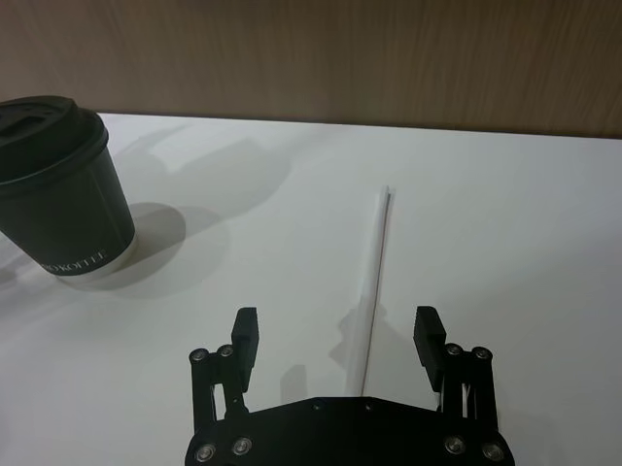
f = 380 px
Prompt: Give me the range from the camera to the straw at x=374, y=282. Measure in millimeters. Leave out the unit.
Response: 249

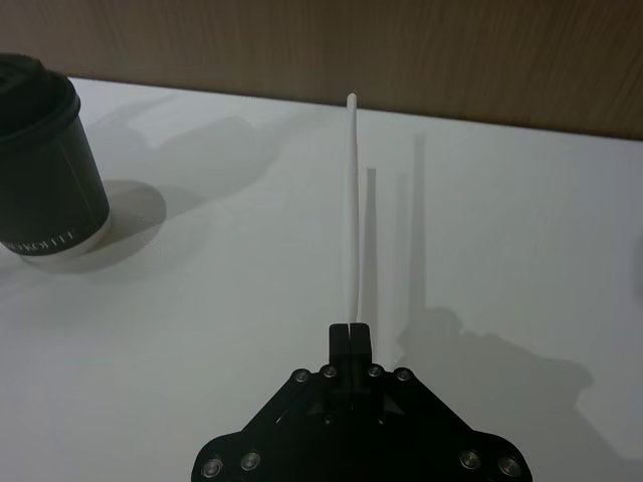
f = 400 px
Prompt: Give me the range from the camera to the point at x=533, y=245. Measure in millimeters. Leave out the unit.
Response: 266

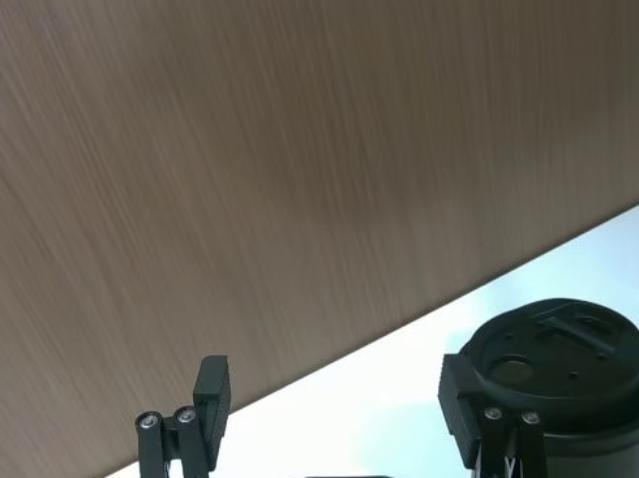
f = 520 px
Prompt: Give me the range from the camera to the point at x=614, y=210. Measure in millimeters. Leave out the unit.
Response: 550

